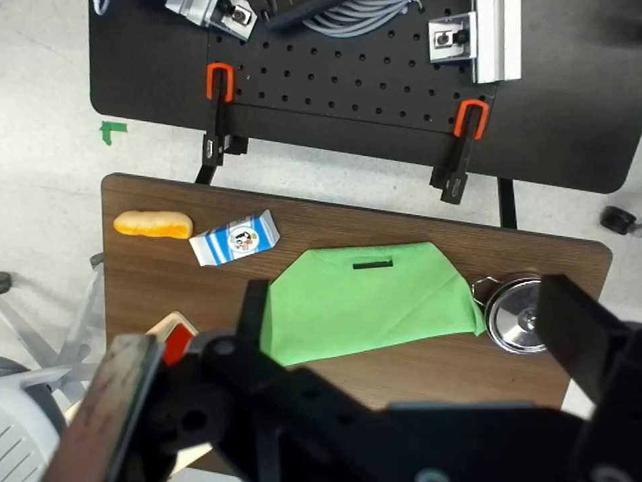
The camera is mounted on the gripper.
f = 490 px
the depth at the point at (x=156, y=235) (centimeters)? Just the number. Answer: 63.1
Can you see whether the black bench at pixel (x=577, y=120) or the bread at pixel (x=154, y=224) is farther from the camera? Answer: bread
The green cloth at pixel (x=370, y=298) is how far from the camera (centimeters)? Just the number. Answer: 63.0
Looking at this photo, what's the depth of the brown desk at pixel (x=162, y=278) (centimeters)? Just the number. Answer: 66.7
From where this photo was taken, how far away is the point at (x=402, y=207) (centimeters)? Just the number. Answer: 126.2
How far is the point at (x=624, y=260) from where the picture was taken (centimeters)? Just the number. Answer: 124.2
